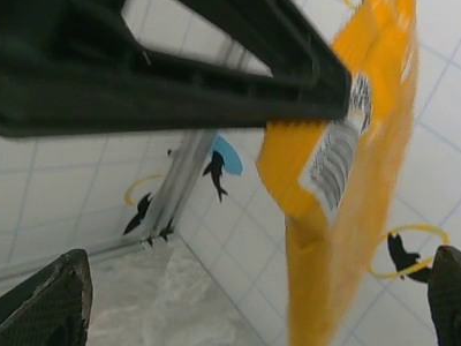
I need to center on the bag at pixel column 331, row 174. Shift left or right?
right
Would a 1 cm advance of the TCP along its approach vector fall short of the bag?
yes
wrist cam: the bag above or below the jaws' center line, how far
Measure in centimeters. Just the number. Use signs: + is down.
-0.9
